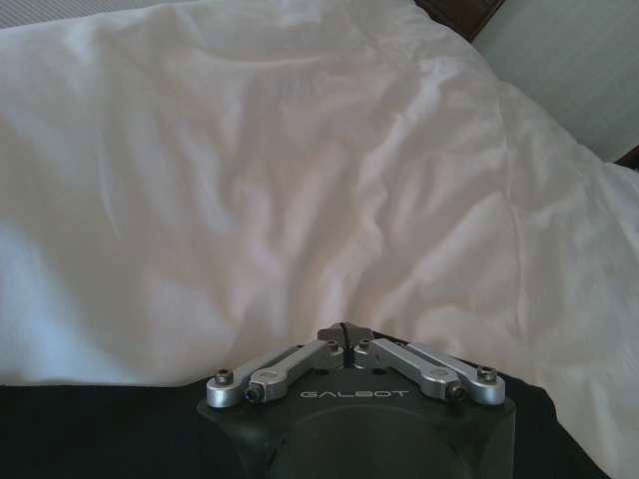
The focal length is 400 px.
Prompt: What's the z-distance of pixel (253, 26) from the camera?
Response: Approximately 43.0cm

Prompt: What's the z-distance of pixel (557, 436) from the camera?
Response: Approximately 27.9cm

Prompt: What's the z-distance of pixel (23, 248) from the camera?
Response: Approximately 16.6cm

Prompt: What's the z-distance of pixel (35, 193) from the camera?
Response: Approximately 18.0cm

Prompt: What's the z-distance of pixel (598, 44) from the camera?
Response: Approximately 266.0cm

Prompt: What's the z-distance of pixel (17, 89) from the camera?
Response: Approximately 19.9cm

